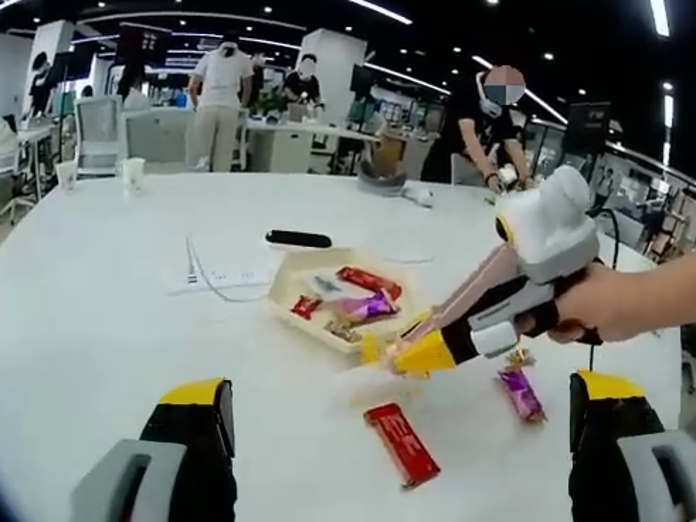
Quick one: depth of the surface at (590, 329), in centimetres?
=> 18.5 cm
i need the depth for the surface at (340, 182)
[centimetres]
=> 100.9 cm
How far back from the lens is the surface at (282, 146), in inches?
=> 102.4 in
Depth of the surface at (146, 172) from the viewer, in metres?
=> 1.328 m
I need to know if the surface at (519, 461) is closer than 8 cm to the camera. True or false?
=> False
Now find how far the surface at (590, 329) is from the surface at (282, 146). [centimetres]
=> 278.0 cm
